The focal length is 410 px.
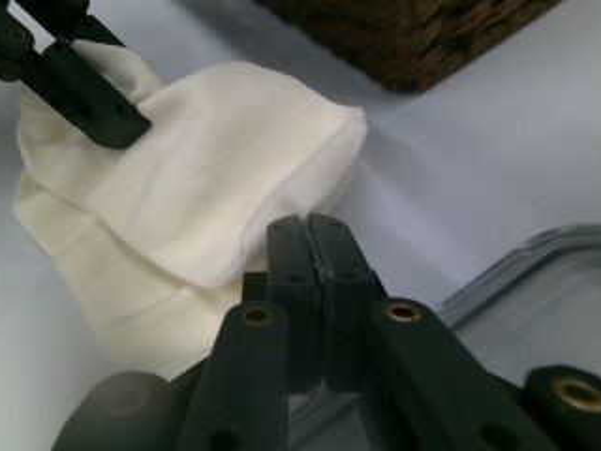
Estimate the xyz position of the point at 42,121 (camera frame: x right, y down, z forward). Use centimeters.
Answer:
(-10.3, -4.2, 15.5)

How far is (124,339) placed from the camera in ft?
0.364

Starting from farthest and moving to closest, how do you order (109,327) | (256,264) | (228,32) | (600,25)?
(228,32)
(600,25)
(109,327)
(256,264)

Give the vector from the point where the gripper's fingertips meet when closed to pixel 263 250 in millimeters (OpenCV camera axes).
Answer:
(-9, 0, -9)

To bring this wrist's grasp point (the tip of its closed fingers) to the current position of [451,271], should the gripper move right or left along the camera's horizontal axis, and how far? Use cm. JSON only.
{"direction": "right", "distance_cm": 4.4}

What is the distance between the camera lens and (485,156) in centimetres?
14.5

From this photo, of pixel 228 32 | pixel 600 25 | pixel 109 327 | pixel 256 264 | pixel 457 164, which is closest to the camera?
pixel 256 264

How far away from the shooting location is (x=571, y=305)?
113mm

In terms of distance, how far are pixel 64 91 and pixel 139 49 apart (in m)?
0.098

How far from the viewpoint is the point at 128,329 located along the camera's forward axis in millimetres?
111

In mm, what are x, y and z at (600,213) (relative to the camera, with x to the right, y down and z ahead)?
(88, -4, 128)

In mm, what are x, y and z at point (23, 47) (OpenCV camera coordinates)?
(-85, -55, 118)

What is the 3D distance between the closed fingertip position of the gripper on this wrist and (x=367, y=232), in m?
0.031

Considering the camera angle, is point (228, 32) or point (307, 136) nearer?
point (307, 136)

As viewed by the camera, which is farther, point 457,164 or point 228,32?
point 228,32

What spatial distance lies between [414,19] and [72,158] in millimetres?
134

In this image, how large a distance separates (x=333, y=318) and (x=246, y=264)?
0.034 metres

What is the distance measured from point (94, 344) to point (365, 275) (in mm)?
96

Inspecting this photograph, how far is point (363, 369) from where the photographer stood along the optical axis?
0.248ft

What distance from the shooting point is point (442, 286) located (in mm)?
122

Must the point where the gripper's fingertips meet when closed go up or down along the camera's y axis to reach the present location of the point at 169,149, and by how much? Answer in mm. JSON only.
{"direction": "up", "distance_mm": 30}

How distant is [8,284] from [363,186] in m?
0.136

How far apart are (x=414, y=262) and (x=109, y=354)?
3.74 inches

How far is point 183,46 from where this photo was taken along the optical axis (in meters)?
0.210

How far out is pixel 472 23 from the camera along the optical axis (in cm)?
15.4

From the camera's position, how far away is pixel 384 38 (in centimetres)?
15.0
